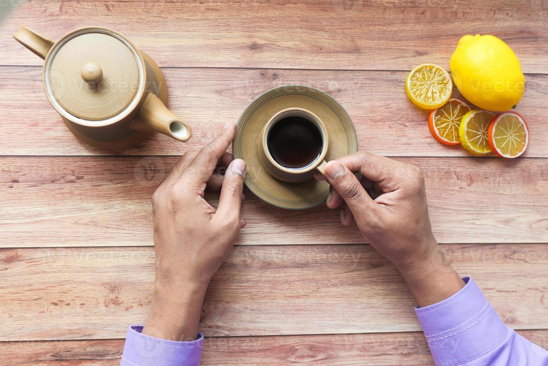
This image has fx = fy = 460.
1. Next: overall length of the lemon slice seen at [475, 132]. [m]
Around 0.05m, longest side.
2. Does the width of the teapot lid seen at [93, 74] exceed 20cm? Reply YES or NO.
NO
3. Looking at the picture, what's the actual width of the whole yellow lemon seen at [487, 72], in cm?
Just about 7cm.
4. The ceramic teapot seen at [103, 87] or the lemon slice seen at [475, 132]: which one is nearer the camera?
It's the ceramic teapot.
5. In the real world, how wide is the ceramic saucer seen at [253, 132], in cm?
About 13cm.
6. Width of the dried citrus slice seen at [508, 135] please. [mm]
45mm
